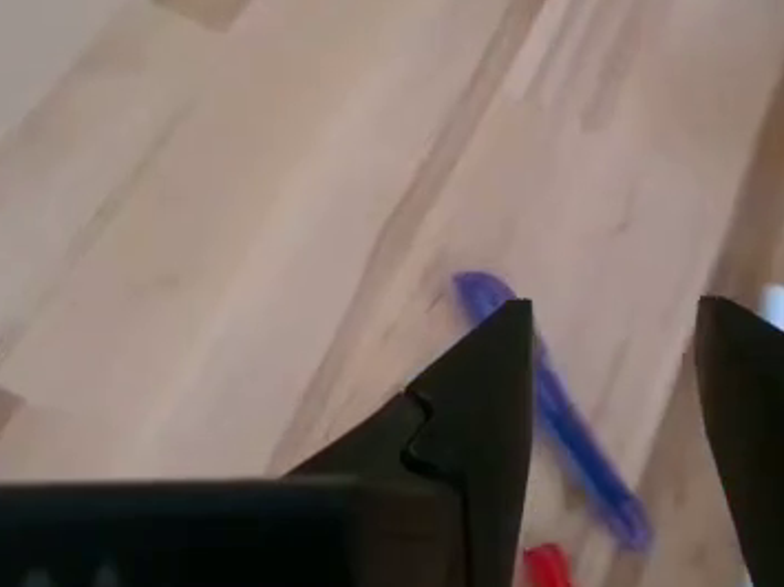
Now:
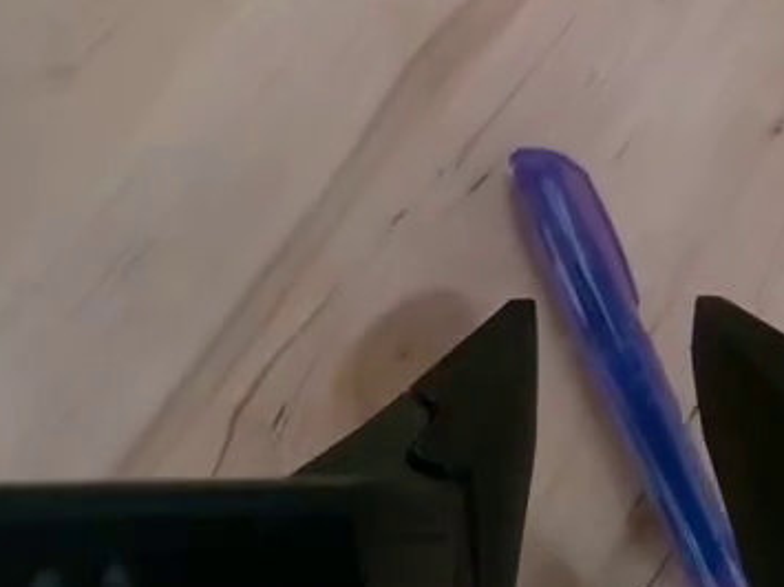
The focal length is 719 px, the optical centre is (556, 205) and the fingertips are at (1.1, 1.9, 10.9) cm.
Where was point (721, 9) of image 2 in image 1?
[576, 156]
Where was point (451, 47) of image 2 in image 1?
[407, 216]
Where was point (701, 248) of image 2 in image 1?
[583, 319]
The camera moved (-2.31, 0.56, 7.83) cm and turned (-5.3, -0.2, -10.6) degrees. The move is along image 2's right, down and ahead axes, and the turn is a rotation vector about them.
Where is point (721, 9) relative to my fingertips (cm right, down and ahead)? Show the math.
Match in image 1: (576, 156)
Lens distortion: small
Without the rotation = (576, 156) rotated by (5.3, 0.2, 10.6) degrees = (594, 94)
Disparity in x = 594 − 721 = -127 px
Pixels from centre = 594 − 556 = 38 px
Depth = (focal length × move right − pixels from centre × move ahead) / disparity = (719 × (-2.31) − 38 × 7.83) / (-127) = (-1660.89 − 297.54) / (-127) = -1958.43 / (-127) = 15.4 cm
Right of the camera = (x − centre x) × depth / focal length = (721 − 556) × 15.4 / 719 = 3.5 cm
Down from the camera = (y − centre y) × depth / focal length = (9 − 205) × 15.4 / 719 = -4.2 cm
From the fingertips = (right, down, depth) − fingertips = (3.5, -4.2, 15.4) − (1.1, 1.9, 10.9) = (2.4, -6.1, 4.5) cm
Between the fingers? no
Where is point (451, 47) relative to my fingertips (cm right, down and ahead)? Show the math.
Match in image 1: (407, 216)
Lens distortion: small
Without the rotation = (407, 216) rotated by (5.3, 0.2, 10.6) degrees = (416, 122)
Disparity in y = 122 − 47 = 75 px
Pixels from centre = 122 − 205 = -83 px
Depth = (focal length × move down − pixels from centre × move ahead) / disparity = (719 × 0.56 − (-83) × 7.83) / 75 = (402.64 − (-649.89)) / 75 = 1052.53 / 75 = 14.0 cm
Right of the camera = (x − centre x) × depth / focal length = (451 − 556) × 14.0 / 719 = -2.0 cm
Down from the camera = (y − centre y) × depth / focal length = (47 − 205) × 14.0 / 719 = -3.1 cm
From the fingertips = (right, down, depth) − fingertips = (-2.0, -3.1, 14.0) − (1.1, 1.9, 10.9) = (-3.1, -5.0, 3.1) cm
Between the fingers? no
